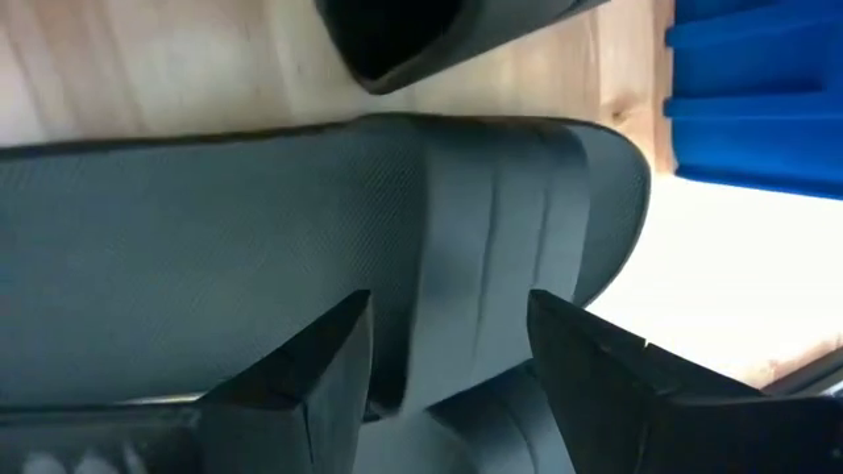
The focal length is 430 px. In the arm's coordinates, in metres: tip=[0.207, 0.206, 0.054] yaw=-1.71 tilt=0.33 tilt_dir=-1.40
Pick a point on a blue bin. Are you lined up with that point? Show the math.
Blue bin: at (754, 109)
Spot straight below the gripper: (434, 280)
Error right in the image ≈ 0.143 m
Error up in the image ≈ 0.050 m
Image right, in the arm's axes = (cos(yaw), sin(yaw)) = (cos(-1.71), sin(-1.71)) = (-0.139, -0.990)
Image up, in the arm's axes = (-sin(yaw), cos(yaw)) = (0.990, -0.139)
Move = error right * image right + error up * image up = 0.143 * (-0.139, -0.990) + 0.050 * (0.990, -0.139) = (0.030, -0.149) m
New position = tip + move = (0.207, 0.206) + (0.030, -0.149) = (0.237, 0.057) m
Length of the move = sqrt(0.030^2 + (-0.149)^2) = 0.152 m
Lined up (within 0.02 m)? 0.152 >= 0.02, so no
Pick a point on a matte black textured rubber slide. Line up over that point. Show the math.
Matte black textured rubber slide: at (186, 244)
Spot straight below the gripper: (434, 280)
Error right in the image ≈ -0.070 m
Error up in the image ≈ 0.009 m
Image right, in the arm's axes = (cos(yaw), sin(yaw)) = (cos(-1.71), sin(-1.71)) = (-0.139, -0.990)
Image up, in the arm's axes = (-sin(yaw), cos(yaw)) = (0.990, -0.139)
Move = error right * image right + error up * image up = -0.070 * (-0.139, -0.990) + 0.009 * (0.990, -0.139) = (0.019, 0.068) m
New position = tip + move = (0.207, 0.206) + (0.019, 0.068) = (0.226, 0.274) m
Length of the move = sqrt(0.019^2 + 0.068^2) = 0.071 m
Lined up before the move (within 0.02 m)? 0.071 >= 0.02, so no
